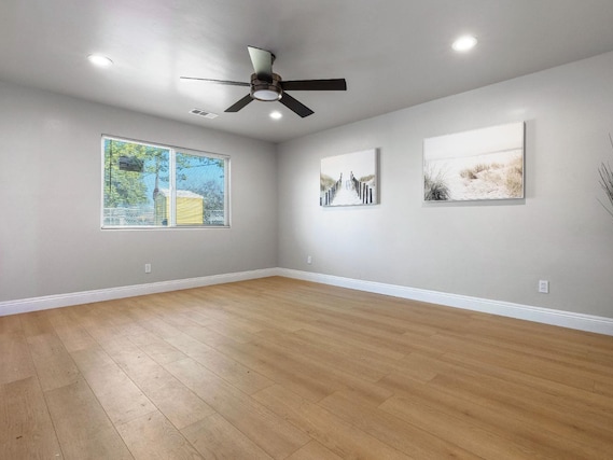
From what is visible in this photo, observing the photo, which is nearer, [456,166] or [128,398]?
[128,398]

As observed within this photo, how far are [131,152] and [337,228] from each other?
333 cm

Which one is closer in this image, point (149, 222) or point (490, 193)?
point (490, 193)

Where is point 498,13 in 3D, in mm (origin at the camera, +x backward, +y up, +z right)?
(-2266, 1625, 1440)

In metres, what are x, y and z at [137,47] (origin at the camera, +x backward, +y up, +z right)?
(-2.75, 1.64, -1.52)

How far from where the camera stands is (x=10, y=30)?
2.52 m

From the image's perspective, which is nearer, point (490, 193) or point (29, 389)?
point (29, 389)

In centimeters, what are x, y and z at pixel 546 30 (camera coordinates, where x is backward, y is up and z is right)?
(-245, 162, 196)

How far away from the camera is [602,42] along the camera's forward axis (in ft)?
8.59

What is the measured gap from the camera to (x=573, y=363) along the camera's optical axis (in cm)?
221

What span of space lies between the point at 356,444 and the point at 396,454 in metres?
0.18

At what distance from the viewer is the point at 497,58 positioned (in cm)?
288

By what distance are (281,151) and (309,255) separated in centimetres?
217

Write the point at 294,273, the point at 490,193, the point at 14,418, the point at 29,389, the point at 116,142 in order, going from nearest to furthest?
the point at 14,418 < the point at 29,389 < the point at 490,193 < the point at 116,142 < the point at 294,273

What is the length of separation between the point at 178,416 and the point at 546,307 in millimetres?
3488

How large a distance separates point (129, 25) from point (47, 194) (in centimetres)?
246

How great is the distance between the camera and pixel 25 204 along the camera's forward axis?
11.7ft

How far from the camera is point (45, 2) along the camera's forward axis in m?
2.20

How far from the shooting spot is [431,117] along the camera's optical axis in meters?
3.94

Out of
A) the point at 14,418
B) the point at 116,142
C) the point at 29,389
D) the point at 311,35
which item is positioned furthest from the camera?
the point at 116,142

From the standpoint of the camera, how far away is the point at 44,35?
2571 millimetres

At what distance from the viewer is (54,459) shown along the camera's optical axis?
1323 mm

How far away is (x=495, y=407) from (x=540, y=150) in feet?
8.87
